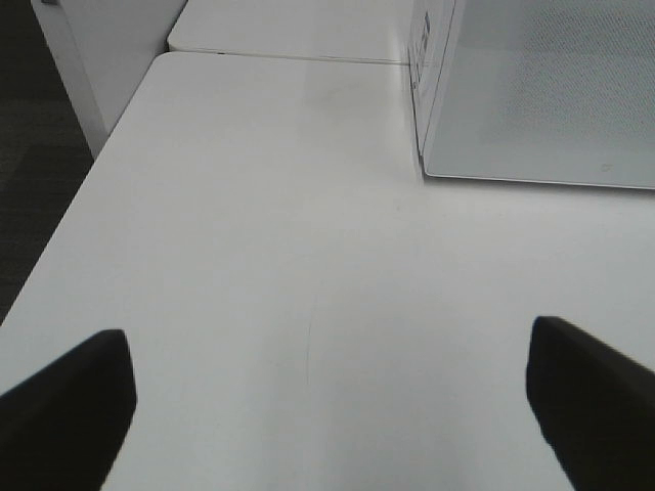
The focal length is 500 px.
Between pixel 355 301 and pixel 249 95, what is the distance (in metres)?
0.331

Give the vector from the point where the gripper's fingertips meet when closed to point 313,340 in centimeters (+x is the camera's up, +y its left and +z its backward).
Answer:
(-6.1, 0.9, -28.3)

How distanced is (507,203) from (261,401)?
1.033ft

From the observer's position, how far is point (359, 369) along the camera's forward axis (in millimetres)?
388

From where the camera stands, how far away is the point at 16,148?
1735mm

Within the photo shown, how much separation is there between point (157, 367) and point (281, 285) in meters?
0.118

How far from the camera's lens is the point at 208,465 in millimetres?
337

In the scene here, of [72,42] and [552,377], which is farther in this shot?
[72,42]

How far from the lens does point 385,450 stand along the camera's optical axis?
13.65 inches

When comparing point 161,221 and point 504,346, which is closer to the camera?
point 504,346

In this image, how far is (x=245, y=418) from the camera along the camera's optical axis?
14.13 inches

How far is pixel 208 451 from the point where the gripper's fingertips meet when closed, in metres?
0.266

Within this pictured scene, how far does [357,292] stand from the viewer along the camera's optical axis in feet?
1.434

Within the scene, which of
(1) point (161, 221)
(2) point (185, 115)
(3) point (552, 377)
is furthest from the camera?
(2) point (185, 115)

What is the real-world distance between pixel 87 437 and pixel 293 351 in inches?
11.94

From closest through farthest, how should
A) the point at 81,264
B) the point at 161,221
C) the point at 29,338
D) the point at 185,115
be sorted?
1. the point at 29,338
2. the point at 81,264
3. the point at 161,221
4. the point at 185,115

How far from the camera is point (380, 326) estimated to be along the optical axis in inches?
16.32

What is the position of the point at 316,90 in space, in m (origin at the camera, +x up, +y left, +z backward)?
(0.172, 0.011, -0.652)

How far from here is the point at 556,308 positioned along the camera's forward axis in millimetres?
432

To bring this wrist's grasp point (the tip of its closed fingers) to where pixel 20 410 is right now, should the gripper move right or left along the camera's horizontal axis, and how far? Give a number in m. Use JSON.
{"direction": "left", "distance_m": 0.050}

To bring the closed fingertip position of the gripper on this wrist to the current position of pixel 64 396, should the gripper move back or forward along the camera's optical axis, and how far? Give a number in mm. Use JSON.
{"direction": "back", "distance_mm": 29}

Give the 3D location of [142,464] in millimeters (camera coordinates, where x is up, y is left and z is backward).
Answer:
(-159, 120, -336)

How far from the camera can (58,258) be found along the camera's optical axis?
0.452 meters

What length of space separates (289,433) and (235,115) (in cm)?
38.7

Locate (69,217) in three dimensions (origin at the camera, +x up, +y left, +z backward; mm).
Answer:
(6, 245, -487)

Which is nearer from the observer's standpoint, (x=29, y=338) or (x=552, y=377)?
(x=552, y=377)

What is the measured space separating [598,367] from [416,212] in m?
0.417
